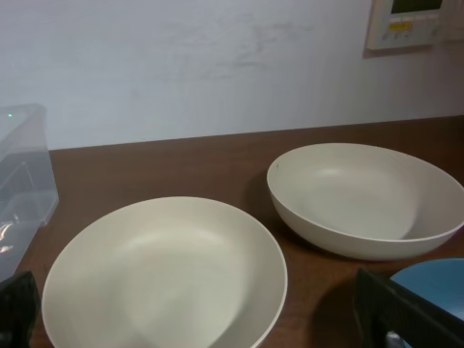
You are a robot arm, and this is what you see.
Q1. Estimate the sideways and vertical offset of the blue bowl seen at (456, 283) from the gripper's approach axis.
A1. Aligning the claw with the blue bowl seen at (456, 283) in the tool frame takes 20.9 centimeters right and 10.9 centimeters down.

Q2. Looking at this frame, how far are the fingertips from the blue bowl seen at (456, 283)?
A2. Approximately 26.3 centimeters.

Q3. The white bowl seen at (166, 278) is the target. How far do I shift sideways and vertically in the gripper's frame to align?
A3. It's 2.3 centimeters left and 15.4 centimeters down in the gripper's frame.

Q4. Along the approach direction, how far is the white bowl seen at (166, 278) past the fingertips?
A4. About 16.8 centimeters along the axis.

